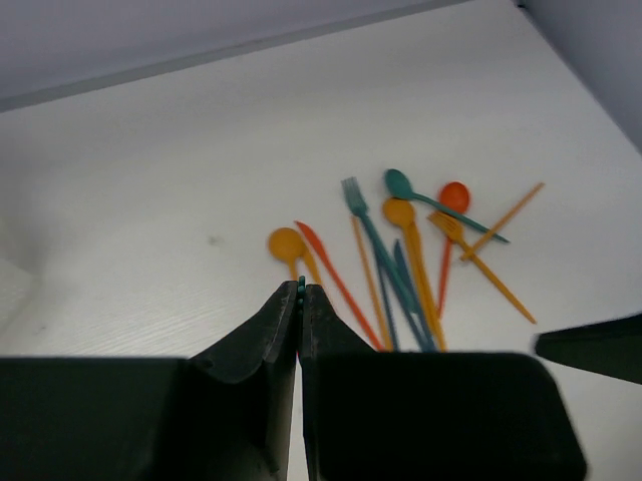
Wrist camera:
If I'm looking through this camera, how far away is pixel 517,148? It's about 55.0 cm away.
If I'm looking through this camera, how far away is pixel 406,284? It's about 45.5 cm away.
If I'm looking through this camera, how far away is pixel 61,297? It's about 40.6 cm away.
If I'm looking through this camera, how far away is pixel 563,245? It's about 50.1 cm away.
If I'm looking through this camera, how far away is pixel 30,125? It's about 47.6 cm away.
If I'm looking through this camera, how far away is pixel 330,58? It's about 57.1 cm away.
